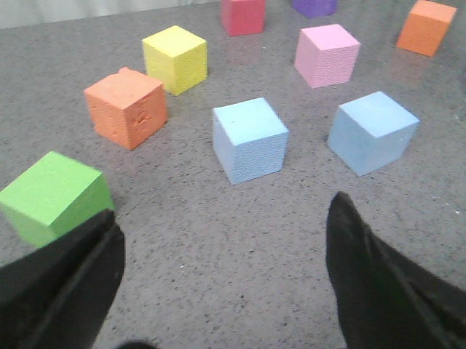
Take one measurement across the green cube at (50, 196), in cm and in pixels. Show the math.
Real span ~ 8.4 cm
Opposite edges: (8, 219), (99, 171)
Span in the image = sqrt((99 - 8)**2 + (219 - 171)**2) = 103 px
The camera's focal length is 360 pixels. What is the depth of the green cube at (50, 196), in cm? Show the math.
Distance from the camera = focal length * real span / span in the image = 360 * 8.4 / 103 = 29.4 cm
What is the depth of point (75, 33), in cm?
61.0
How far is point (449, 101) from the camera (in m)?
0.492
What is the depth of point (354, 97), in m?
0.495
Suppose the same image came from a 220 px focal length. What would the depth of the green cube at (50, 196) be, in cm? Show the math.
Distance from the camera = focal length * real span / span in the image = 220 * 8.4 / 103 = 17.9 cm
